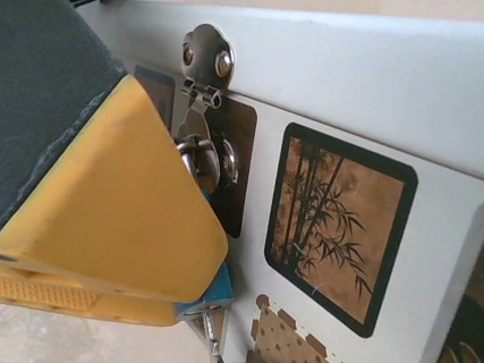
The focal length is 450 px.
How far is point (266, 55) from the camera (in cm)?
7.7
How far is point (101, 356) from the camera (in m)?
0.263
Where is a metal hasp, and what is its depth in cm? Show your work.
Pixel: (207, 56)
Edge pixels: (201, 25), (208, 192)
Span in pixels = √((208 − 201)² + (192 − 25)²) = 167 px
True span ≈ 3.5 cm
Distance from the camera = focal length × true span / span in pixels = 450 × 3.5 / 167 = 9.4 cm
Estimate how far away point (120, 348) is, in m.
0.263
